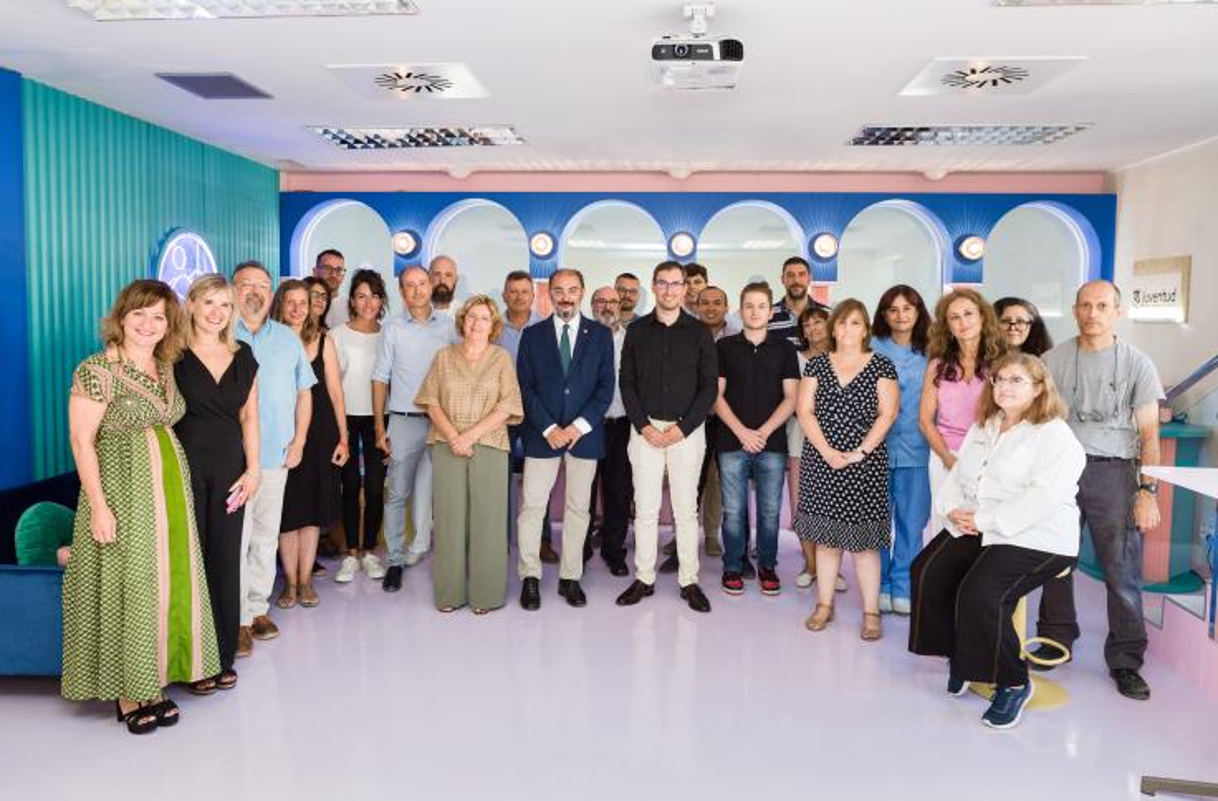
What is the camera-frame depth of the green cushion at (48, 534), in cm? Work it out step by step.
Edges: (44, 501), (44, 567)
Actual size parallel to the image plane ≈ 28.7 cm
Size in pixels = 567 - 501 = 66 px
Focal length ≈ 860 px
Distance from the camera = focal length · actual size / size in pixels = 860 · 28.7 / 66 = 374.0 cm
